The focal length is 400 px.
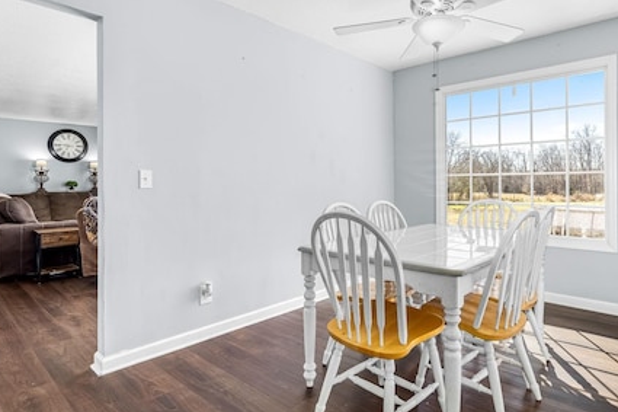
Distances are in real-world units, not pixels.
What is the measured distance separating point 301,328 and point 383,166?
213 centimetres

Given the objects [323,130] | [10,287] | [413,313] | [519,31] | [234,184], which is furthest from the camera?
[10,287]

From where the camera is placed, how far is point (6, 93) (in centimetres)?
586

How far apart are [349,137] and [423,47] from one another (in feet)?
3.64

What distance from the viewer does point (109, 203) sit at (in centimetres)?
239

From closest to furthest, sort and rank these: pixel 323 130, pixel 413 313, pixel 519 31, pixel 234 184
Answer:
pixel 413 313 → pixel 519 31 → pixel 234 184 → pixel 323 130

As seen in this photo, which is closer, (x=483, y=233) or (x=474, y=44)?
(x=483, y=233)

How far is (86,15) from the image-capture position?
91.3 inches

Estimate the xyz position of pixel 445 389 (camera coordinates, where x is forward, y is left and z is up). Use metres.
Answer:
(1.60, -0.57, -0.75)

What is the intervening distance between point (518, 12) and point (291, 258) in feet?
8.72

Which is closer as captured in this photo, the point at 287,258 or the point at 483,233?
the point at 483,233

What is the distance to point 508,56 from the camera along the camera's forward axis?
347 centimetres

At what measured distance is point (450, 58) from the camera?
3.91 m

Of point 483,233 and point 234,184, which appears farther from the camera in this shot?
point 234,184

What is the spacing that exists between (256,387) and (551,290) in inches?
104

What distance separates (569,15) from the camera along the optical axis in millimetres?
2812

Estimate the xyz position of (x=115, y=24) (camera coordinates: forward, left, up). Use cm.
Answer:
(239, 110, 105)

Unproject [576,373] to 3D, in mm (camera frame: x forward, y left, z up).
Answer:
(2080, -1487, -924)

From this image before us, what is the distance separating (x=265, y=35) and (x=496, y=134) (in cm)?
232

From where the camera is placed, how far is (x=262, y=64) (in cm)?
316

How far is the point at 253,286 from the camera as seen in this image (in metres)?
3.16

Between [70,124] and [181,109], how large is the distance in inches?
297

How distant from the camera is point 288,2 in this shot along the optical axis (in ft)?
9.30
